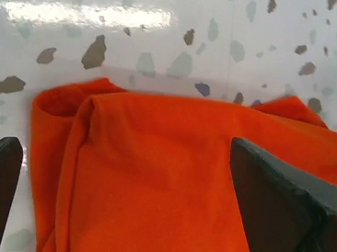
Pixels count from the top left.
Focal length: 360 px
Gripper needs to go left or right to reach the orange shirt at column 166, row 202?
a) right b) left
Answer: a
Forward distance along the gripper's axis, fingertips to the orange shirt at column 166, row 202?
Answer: 0.029 m
